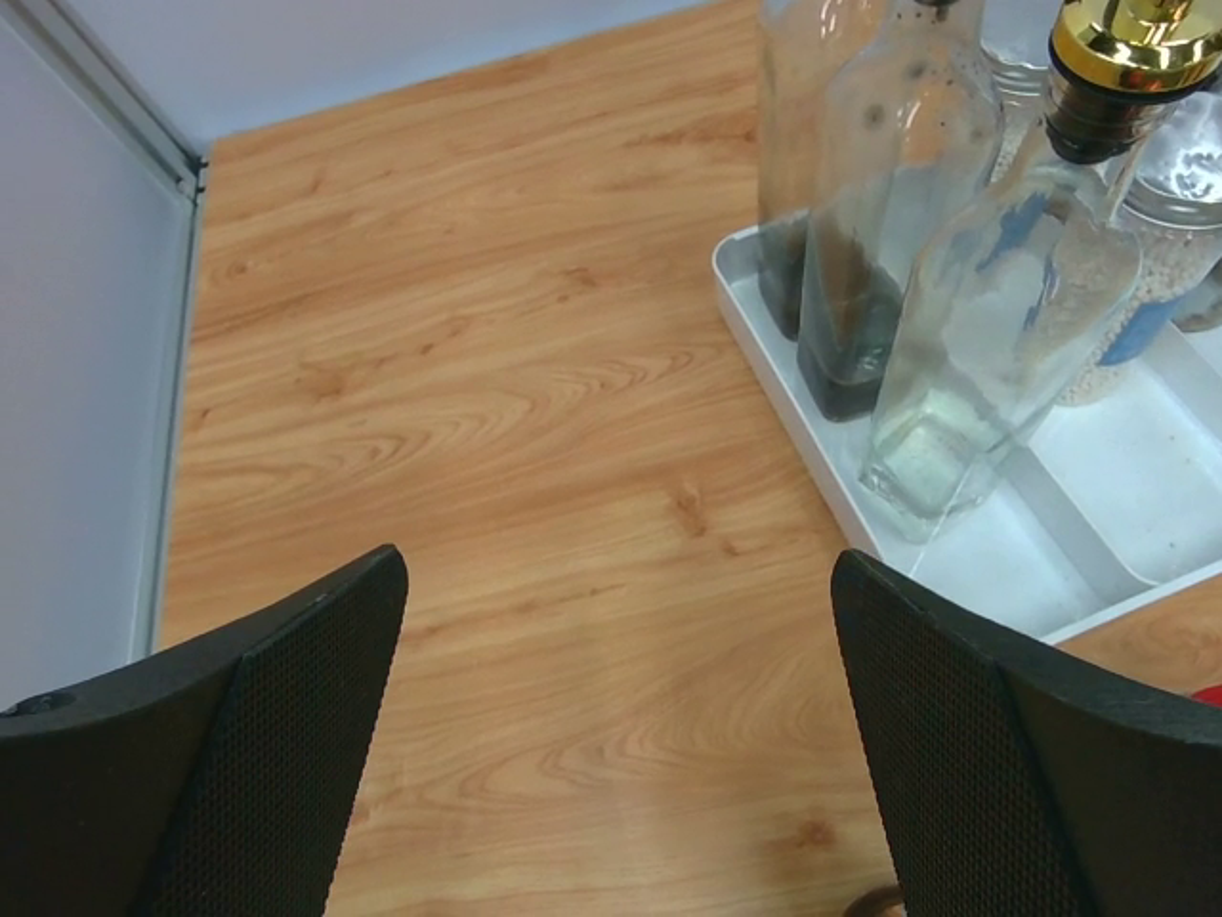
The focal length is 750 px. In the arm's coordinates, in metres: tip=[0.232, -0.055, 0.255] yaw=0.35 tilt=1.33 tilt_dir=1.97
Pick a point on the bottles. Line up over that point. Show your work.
Bottles: at (993, 306)
Where the gripper would land: (711, 724)
Gap right in the picture ≈ 0.105 m
Gap up in the picture ≈ 0.095 m
Picture right, in the arm's axes = (cos(yaw), sin(yaw)) = (cos(0.35), sin(0.35)) = (0.939, 0.343)
Picture up, in the arm's axes = (-sin(yaw), cos(yaw)) = (-0.343, 0.939)
Move = gap right × picture right + gap up × picture up = 0.105 × (0.939, 0.343) + 0.095 × (-0.343, 0.939) = (0.066, 0.125) m
Goal = tip + move = (0.232, -0.055) + (0.066, 0.125) = (0.298, 0.070) m
Length of the move = √(0.066² + 0.125²) = 0.141 m
Lined up already (within 0.02 m)? 0.141 ≥ 0.02, so no
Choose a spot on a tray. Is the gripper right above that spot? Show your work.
Tray: at (795, 386)
Where the gripper would land: (711, 724)
Gap right in the picture ≈ 0.057 m
Gap up in the picture ≈ 0.183 m
Picture right, in the arm's axes = (cos(yaw), sin(yaw)) = (cos(0.35), sin(0.35)) = (0.939, 0.343)
Picture up, in the arm's axes = (-sin(yaw), cos(yaw)) = (-0.343, 0.939)
Move = gap right × picture right + gap up × picture up = 0.057 × (0.939, 0.343) + 0.183 × (-0.343, 0.939) = (-0.009, 0.191) m
Goal = tip + move = (0.232, -0.055) + (-0.009, 0.191) = (0.223, 0.136) m
Length of the move = √((-0.009)² + 0.191²) = 0.191 m
Lined up (within 0.02 m)? 0.191 ≥ 0.02, so no
